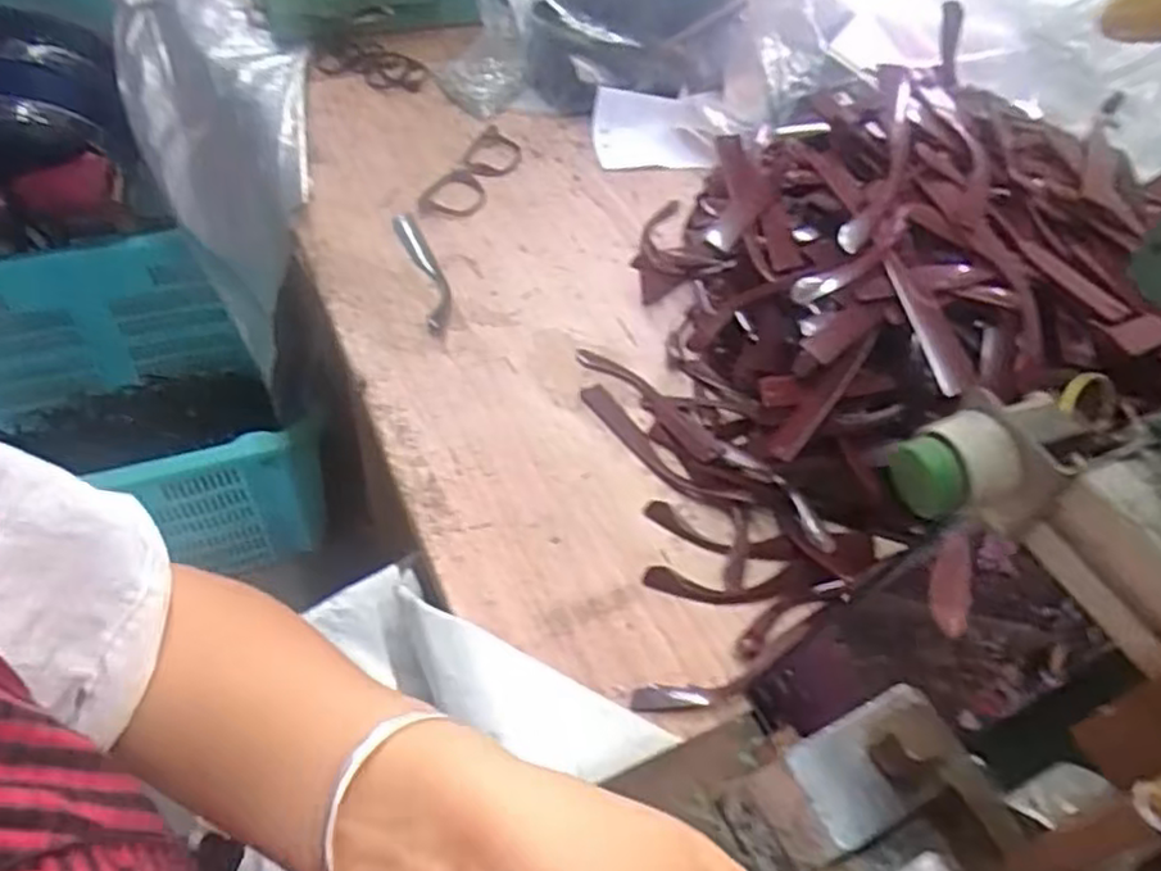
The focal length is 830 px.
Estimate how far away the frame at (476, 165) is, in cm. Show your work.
Edges: (501, 132), (421, 215)
Actual span ≈ 10.7 cm
Apparent span = √((501 − 421)² + (215 − 132)²) = 115 px
Distance = focal length × actual span ÷ apparent span = 830 × 10.7 ÷ 115 = 77.2 cm
